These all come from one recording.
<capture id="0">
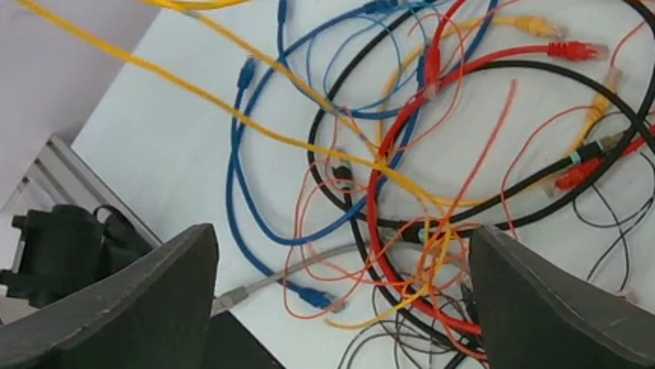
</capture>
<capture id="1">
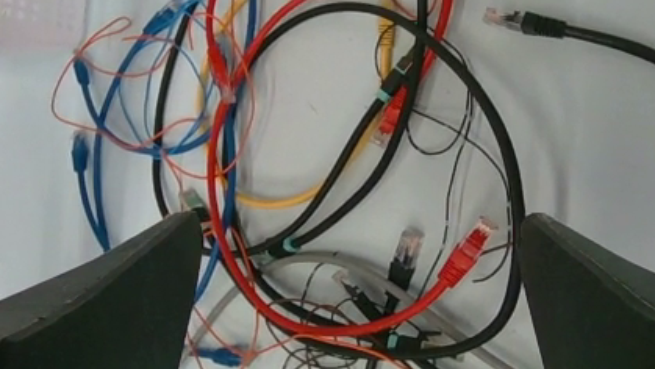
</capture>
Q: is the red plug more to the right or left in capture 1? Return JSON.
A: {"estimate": "right"}
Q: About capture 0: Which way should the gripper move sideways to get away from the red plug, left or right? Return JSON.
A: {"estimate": "left"}
